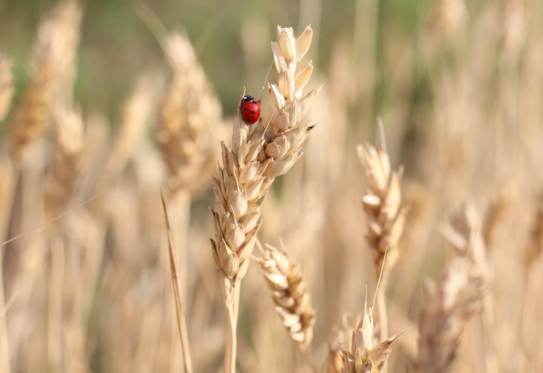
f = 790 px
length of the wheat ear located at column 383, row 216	2.2 inches.
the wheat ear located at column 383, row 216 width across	0.4 inches.
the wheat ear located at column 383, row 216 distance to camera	8.1 inches.
